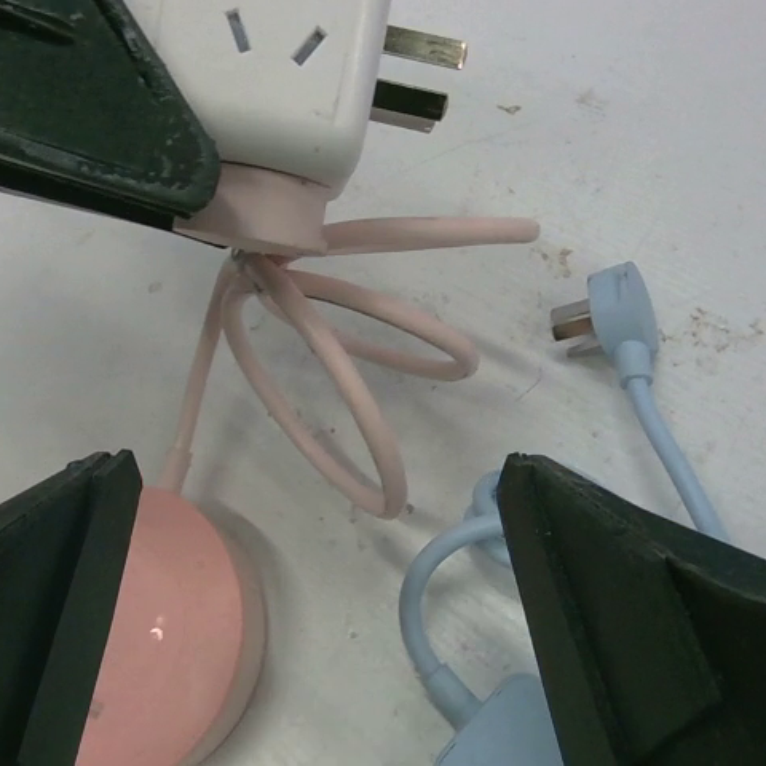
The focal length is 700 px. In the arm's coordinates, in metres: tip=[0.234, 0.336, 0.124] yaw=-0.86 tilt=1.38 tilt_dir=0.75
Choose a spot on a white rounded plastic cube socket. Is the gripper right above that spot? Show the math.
White rounded plastic cube socket: at (281, 102)
Going straight down, the gripper lands at: (387, 585)
Offset right in the image ≈ 0.004 m
Offset up in the image ≈ 0.053 m
Image right, in the arm's axes = (cos(yaw), sin(yaw)) = (cos(-0.86), sin(-0.86)) = (0.652, -0.758)
Image up, in the arm's axes = (-sin(yaw), cos(yaw)) = (0.758, 0.652)
Move = offset right × image right + offset up × image up = 0.004 × (0.652, -0.758) + 0.053 × (0.758, 0.652) = (0.043, 0.032) m
Target = tip + move = (0.234, 0.336) + (0.043, 0.032) = (0.277, 0.368) m
Length of the move = √(0.043² + 0.032²) = 0.054 m
Lined up (within 0.02 m)? 0.054 ≥ 0.02, so no
